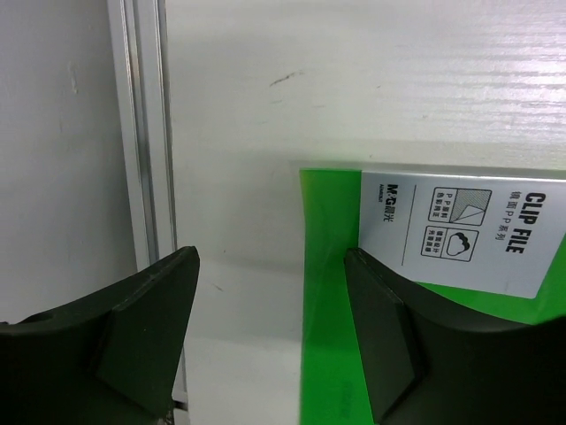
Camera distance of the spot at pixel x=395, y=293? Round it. 9 cm.
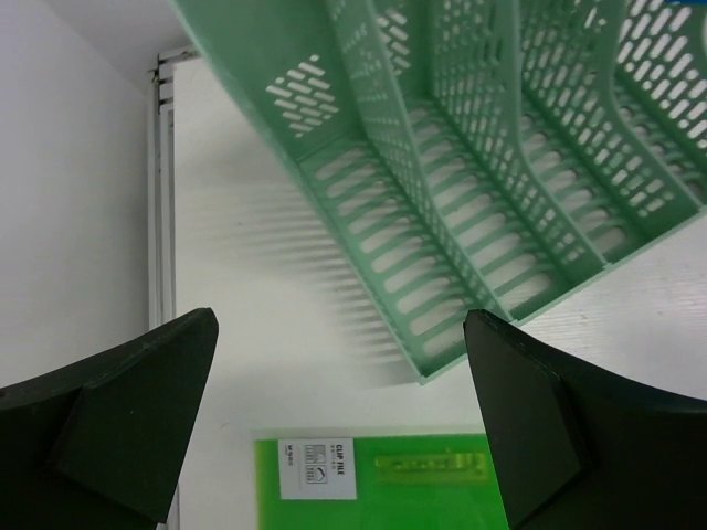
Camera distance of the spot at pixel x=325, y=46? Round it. 32 cm.
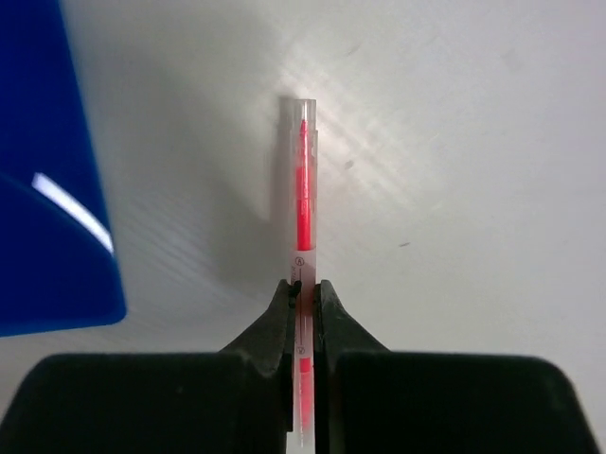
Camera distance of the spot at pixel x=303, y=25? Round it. 13 cm.
